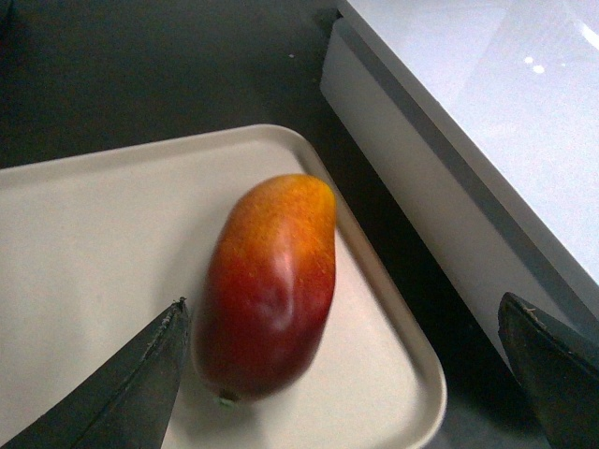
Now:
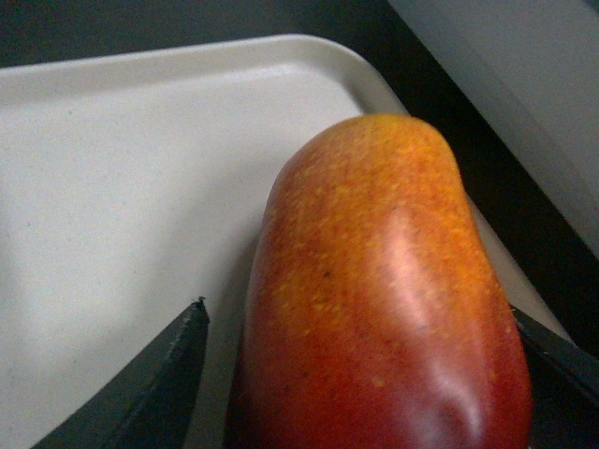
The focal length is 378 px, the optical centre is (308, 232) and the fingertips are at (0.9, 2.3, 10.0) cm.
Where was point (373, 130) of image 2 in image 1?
[281, 181]
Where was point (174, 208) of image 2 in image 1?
[185, 224]
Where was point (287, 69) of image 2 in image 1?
[259, 144]
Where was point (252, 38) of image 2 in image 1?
[237, 127]
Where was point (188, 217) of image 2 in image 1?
[194, 228]
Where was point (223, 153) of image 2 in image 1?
[215, 193]
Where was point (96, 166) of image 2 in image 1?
[139, 204]
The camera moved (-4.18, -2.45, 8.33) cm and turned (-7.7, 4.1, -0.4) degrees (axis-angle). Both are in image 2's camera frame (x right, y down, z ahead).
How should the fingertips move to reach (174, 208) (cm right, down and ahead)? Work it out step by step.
Same point in image 1: (185, 224)
Lens distortion: small
Without the rotation = (185, 224) rotated by (7.7, -4.1, 0.4) degrees = (153, 171)
Disparity in y = 171 - 208 = -37 px
Pixels from centre = 171 - 232 = -61 px
Depth = (focal length * move down - pixels from centre * move ahead) / disparity = (378 * (-2.45) - (-61) * 8.33) / (-37) = (-926.1 - (-508.13)) / (-37) = -417.97 / (-37) = 11.3 cm
Right of the camera = (x - centre x) * depth / focal length = (174 - 308) * 11.3 / 378 = -4.0 cm
Down from the camera = (y - centre y) * depth / focal length = (208 - 232) * 11.3 / 378 = -0.7 cm
From the fingertips = (right, down, depth) - fingertips = (-4.0, -0.7, 11.3) - (0.9, 2.3, 10.0) = (-4.9, -3.0, 1.3) cm
Would the fingertips close on that exact spot? no
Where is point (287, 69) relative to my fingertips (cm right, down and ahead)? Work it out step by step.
Same point in image 1: (259, 144)
Lens distortion: small
Without the rotation = (259, 144) rotated by (7.7, -4.1, 0.4) degrees = (229, 86)
Disparity in x = 229 - 287 = -58 px
Pixels from centre = 229 - 308 = -79 px
Depth = (focal length * move right - pixels from centre * move ahead) / disparity = (378 * (-4.18) - (-79) * 8.33) / (-58) = (-1580.04 - (-658.07)) / (-58) = -921.97 / (-58) = 15.9 cm
Right of the camera = (x - centre x) * depth / focal length = (287 - 308) * 15.9 / 378 = -0.9 cm
Down from the camera = (y - centre y) * depth / focal length = (69 - 232) * 15.9 / 378 = -6.9 cm
From the fingertips = (right, down, depth) - fingertips = (-0.9, -6.9, 15.9) - (0.9, 2.3, 10.0) = (-1.8, -9.2, 5.9) cm
Would the fingertips close on that exact spot? no
